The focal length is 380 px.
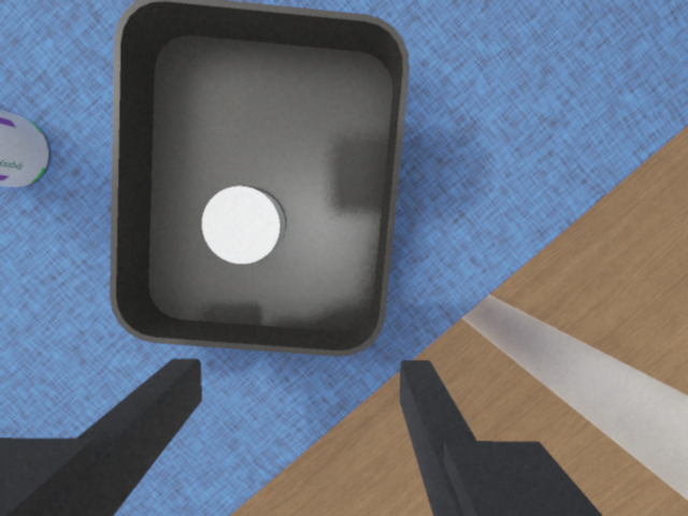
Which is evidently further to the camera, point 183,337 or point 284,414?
point 284,414

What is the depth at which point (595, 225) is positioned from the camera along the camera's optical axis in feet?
3.727

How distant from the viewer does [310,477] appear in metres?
1.206

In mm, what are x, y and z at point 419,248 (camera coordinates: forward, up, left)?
(300, 7, -61)

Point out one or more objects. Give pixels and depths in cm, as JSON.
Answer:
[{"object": "cylinder", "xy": [243, 225], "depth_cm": 26.0}, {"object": "tray", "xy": [272, 135], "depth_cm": 28.5}]

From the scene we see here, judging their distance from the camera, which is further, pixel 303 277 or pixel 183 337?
pixel 303 277

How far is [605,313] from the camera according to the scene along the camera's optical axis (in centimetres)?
116.7

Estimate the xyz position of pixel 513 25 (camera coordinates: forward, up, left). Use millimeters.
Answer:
(283, 175, -128)

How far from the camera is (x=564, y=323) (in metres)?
1.168

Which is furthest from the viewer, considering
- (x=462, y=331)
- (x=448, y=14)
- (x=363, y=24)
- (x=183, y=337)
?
(x=462, y=331)

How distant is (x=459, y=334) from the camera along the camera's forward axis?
3.820 feet

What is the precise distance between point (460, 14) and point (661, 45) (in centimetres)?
15.7

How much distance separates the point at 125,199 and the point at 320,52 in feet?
0.574

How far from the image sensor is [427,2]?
0.919 ft

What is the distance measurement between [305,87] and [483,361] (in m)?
1.104

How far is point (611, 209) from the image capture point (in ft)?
3.713

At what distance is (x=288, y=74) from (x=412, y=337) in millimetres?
226

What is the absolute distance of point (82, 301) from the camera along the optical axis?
299mm
